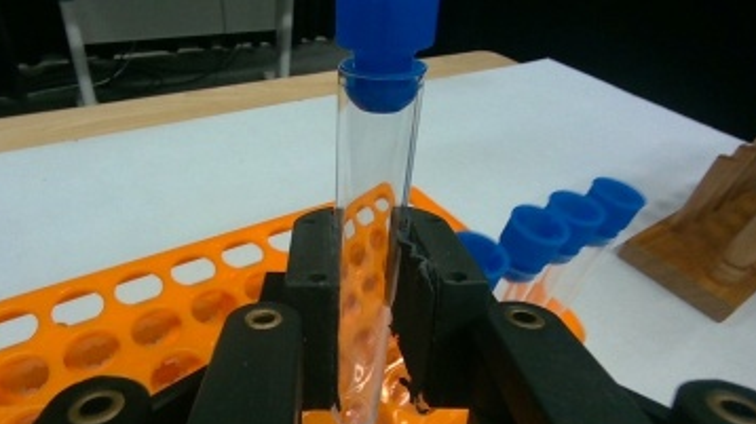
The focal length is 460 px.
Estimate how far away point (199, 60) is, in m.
2.072
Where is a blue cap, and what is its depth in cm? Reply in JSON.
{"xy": [535, 230], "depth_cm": 13.0}
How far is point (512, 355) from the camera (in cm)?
6.3
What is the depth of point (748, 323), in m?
0.272
